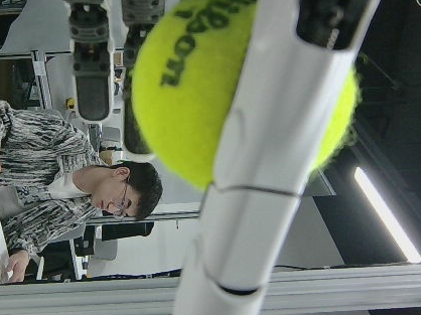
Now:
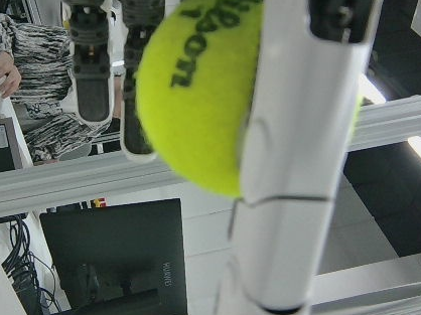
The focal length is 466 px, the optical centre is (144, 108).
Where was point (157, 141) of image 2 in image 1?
moved
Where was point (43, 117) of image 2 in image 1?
[32, 201]
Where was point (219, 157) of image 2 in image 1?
moved
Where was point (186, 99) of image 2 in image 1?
moved
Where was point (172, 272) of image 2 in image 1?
out of view
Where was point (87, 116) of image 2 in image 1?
moved
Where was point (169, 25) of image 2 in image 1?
moved
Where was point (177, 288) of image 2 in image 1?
out of view
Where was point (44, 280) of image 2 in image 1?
out of view
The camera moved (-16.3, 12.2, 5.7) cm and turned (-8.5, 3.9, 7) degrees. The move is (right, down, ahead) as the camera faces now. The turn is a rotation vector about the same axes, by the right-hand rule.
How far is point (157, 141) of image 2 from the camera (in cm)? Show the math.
Match in image 1: it moved, so can't triangulate
Depth by eye: about 12.0 cm
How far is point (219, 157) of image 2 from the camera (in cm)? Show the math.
Match in image 1: it moved, so can't triangulate
Depth by eye: about 11.2 cm
